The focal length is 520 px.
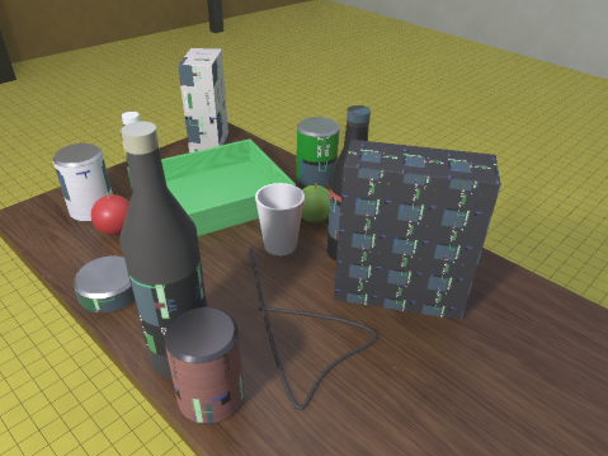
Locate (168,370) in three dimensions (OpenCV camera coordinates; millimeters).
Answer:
(-157, 164, 594)

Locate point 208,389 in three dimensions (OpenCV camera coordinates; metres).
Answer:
(-0.096, 0.162, 0.518)

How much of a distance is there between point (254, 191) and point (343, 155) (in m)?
0.276

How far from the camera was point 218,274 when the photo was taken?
75.1cm

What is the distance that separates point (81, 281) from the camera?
2.241 ft

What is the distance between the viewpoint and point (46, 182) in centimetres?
212.6

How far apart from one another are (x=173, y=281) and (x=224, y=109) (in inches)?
24.34

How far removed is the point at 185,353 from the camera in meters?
0.495

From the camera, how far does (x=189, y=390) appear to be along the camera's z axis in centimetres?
52.0

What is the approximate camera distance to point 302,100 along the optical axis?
283.1 cm

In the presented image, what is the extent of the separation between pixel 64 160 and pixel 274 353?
1.470 feet

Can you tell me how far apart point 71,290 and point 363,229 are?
0.416 metres

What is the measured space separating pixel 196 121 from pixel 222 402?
2.018 ft

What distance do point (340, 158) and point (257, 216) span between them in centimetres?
22.2

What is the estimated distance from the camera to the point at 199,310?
0.542 meters

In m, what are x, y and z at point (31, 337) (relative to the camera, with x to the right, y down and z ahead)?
(-0.779, 0.311, 1.462)

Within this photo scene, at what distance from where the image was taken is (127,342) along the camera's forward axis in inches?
25.44

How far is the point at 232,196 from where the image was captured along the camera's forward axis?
0.912 m
